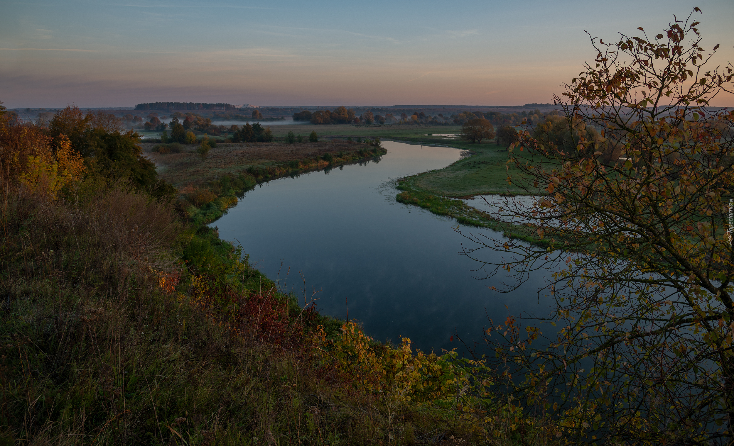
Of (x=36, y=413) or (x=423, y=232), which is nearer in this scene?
(x=36, y=413)

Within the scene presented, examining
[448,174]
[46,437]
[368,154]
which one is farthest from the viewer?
[368,154]

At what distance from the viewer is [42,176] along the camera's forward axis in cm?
895

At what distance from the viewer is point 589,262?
14.5ft

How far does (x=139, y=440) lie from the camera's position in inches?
108

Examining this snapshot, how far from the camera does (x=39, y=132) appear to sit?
549 inches

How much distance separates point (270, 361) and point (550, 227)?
3.68 meters

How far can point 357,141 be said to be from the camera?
77.6 metres

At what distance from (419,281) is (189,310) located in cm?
1186

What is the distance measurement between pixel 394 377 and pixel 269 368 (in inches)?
106

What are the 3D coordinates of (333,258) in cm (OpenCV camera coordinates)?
(-169, 181, 1886)

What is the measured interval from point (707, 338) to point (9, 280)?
7.03 metres

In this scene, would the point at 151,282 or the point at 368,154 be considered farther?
the point at 368,154

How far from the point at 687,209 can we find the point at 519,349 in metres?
2.36

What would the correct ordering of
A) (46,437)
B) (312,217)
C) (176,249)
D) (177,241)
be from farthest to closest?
(312,217) > (177,241) > (176,249) > (46,437)

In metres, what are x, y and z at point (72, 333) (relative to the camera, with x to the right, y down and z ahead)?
(-2.85, 1.07, 3.59)

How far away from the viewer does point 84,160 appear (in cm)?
1653

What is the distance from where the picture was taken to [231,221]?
83.1 feet

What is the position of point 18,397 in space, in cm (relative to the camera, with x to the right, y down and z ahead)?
(-256, 128, 272)

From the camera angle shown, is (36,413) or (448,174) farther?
(448,174)

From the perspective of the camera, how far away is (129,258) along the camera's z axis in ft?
20.2

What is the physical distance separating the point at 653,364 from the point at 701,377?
1.39 feet

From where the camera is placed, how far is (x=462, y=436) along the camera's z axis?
3.57m
